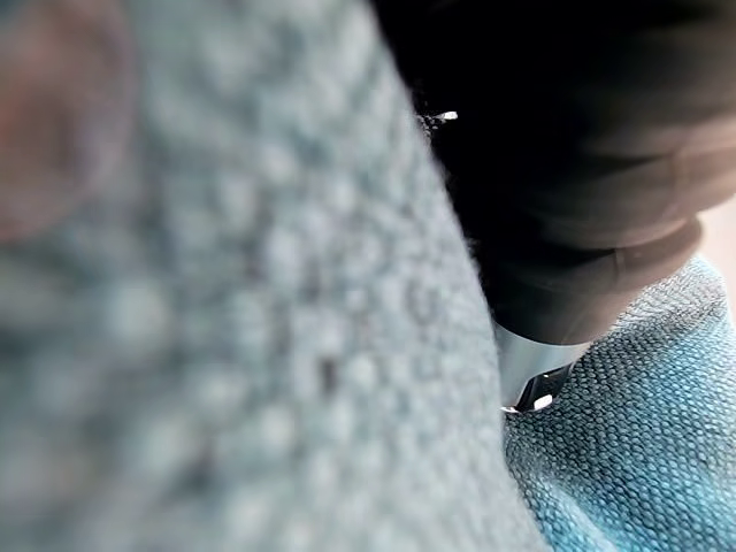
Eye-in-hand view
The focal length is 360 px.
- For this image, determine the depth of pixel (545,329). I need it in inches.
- ~3.1 in
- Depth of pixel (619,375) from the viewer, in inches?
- ~3.6 in
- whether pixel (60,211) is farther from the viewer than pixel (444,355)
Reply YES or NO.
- NO
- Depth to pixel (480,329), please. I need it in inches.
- ~2.7 in
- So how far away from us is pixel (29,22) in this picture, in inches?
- ~1.4 in
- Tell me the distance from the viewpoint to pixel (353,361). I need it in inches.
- ~2.0 in
